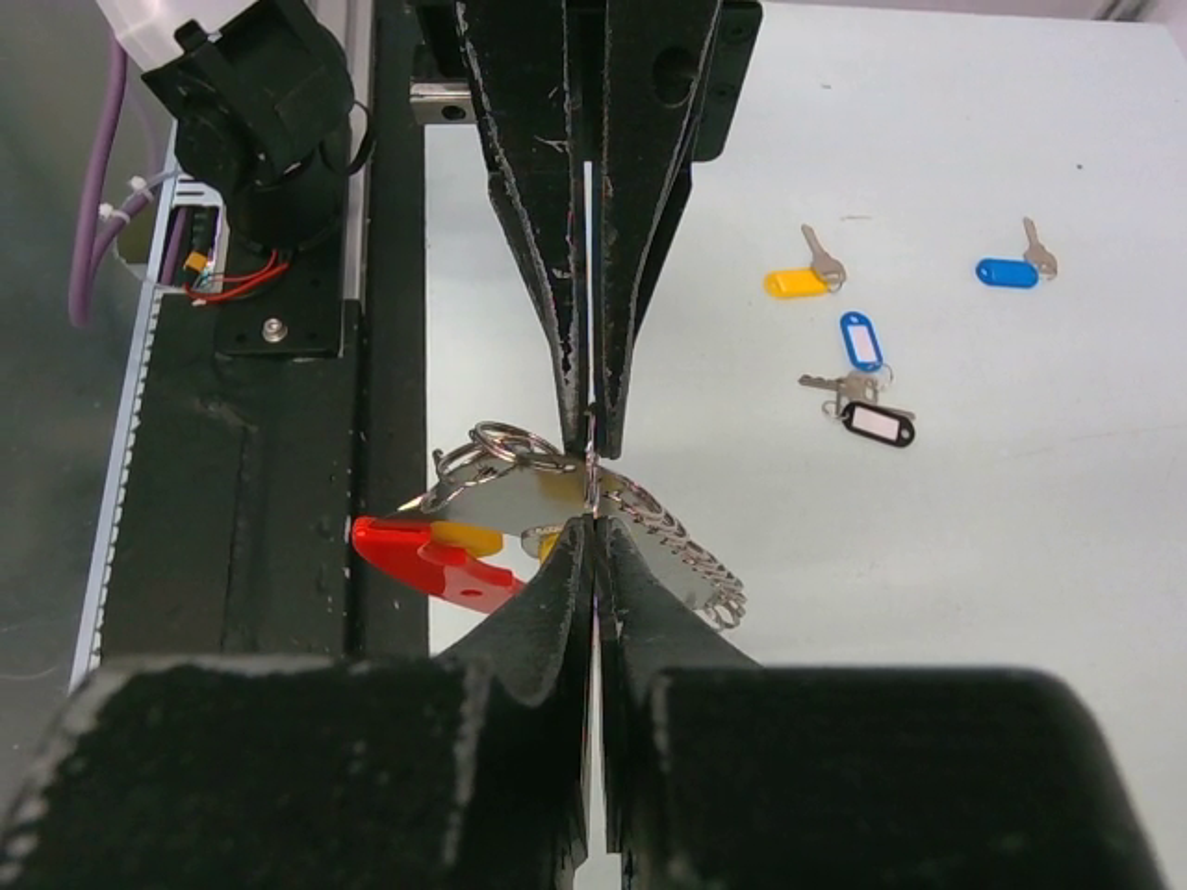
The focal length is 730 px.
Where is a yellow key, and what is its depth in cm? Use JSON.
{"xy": [792, 282], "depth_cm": 50.3}
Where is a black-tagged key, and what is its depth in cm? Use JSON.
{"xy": [872, 421], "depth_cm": 46.1}
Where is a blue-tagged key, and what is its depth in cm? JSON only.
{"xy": [859, 334], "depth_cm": 49.1}
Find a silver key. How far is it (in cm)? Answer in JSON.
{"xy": [826, 264], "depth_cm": 51.4}
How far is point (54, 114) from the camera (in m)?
0.49
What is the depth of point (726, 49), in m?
0.15
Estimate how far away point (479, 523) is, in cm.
18.4
